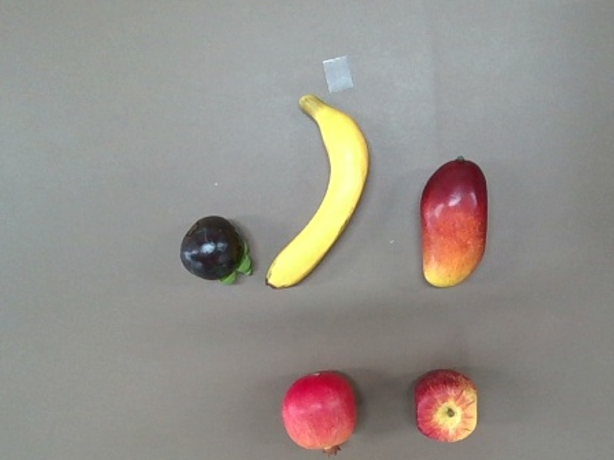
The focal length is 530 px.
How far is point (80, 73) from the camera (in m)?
0.522
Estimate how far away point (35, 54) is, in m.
0.520
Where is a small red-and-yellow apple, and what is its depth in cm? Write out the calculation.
Pixel: (445, 394)
Edges: (446, 370), (446, 441)
Span in the image = 441 − 370 = 71 px
Physical span ≈ 7.0 cm
Distance from the camera = focal length × physical span ÷ span in the image = 530 × 7.0 ÷ 71 = 52.3 cm
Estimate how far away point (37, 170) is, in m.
0.544
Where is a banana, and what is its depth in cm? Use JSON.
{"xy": [345, 143], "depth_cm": 49.8}
